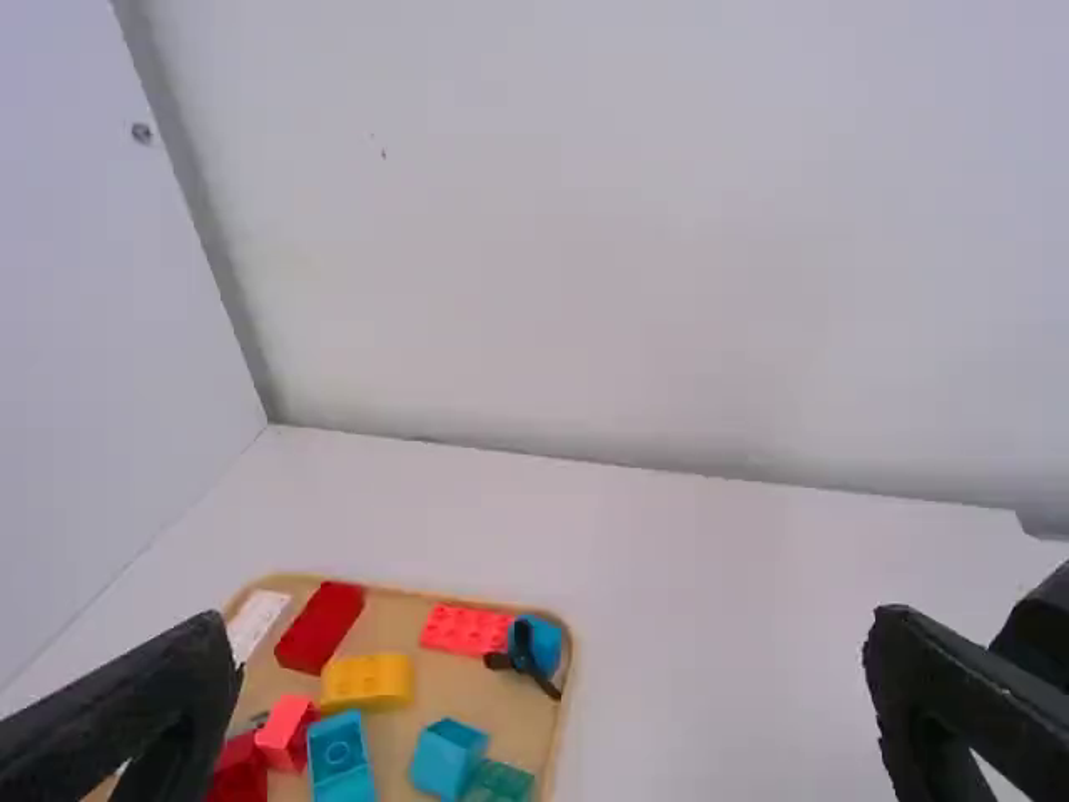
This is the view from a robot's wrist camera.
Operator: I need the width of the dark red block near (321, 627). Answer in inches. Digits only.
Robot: 1.4
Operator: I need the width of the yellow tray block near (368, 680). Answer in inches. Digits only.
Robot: 1.3
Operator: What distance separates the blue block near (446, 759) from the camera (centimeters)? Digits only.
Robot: 36.6
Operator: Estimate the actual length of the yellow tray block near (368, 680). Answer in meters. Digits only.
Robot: 0.058
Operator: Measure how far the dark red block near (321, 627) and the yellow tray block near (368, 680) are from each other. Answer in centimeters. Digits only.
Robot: 6.3
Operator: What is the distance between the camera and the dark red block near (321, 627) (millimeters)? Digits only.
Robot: 460
